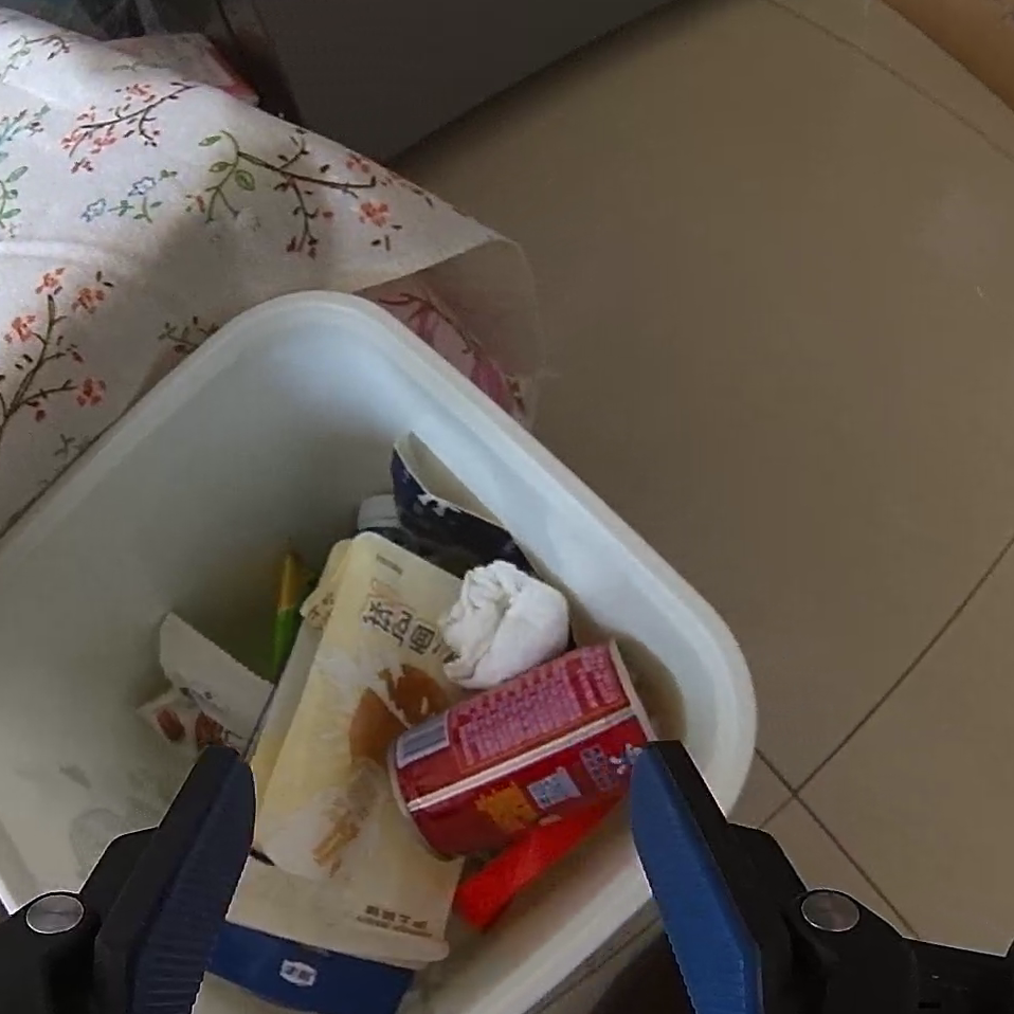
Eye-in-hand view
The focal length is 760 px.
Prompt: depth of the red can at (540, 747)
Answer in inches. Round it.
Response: 9 in

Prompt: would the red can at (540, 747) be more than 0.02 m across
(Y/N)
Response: Y

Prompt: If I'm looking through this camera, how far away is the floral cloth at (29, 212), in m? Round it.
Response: 0.22 m

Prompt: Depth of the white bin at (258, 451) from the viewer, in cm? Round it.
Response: 29 cm

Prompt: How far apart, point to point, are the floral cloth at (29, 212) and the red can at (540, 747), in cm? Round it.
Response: 26 cm

